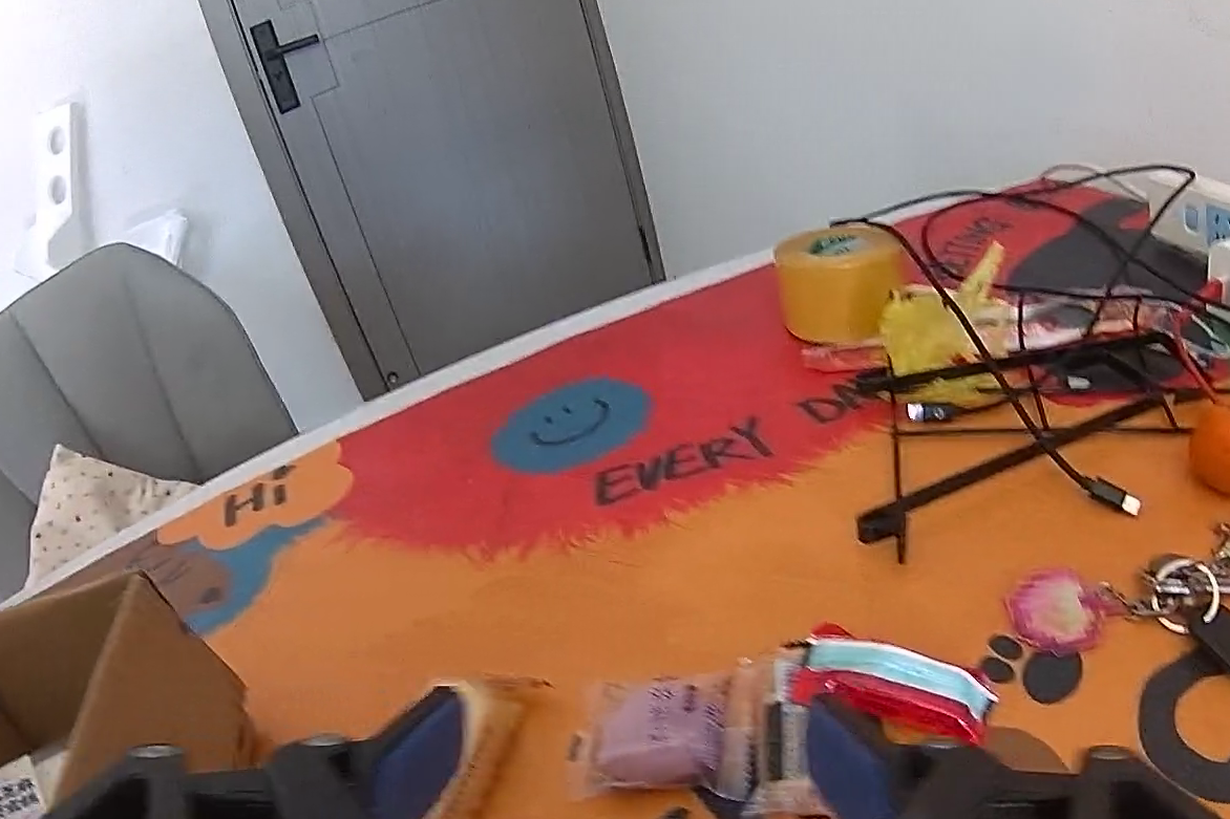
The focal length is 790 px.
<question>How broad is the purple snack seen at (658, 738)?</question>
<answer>4.2 centimeters</answer>
